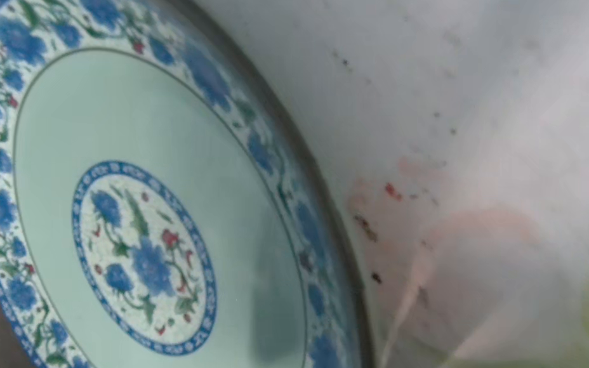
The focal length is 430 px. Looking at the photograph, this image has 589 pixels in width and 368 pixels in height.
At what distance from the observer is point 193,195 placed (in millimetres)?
104

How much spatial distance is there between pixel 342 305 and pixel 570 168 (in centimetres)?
4.3

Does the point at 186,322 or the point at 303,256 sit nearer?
the point at 303,256

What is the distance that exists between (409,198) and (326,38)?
3.2 centimetres

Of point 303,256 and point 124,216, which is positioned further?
point 124,216

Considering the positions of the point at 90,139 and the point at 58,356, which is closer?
the point at 90,139

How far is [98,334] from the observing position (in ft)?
0.470

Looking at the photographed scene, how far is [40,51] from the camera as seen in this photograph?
0.359 ft

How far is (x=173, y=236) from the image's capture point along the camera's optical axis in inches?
4.39

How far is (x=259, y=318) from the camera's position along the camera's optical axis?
0.103 metres

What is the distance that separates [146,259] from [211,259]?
24 mm

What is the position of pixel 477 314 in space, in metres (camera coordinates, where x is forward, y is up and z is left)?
(0.080, -0.023, -0.034)

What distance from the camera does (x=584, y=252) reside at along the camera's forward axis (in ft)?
0.221

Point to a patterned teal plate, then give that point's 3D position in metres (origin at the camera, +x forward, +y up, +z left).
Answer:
(148, 233), at (0.116, -0.012, 0.039)

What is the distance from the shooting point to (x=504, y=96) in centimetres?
6.6

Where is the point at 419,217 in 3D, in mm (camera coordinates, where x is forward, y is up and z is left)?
(79, -6, -23)

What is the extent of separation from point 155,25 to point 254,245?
4.8 centimetres

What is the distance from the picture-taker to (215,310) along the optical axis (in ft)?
0.366
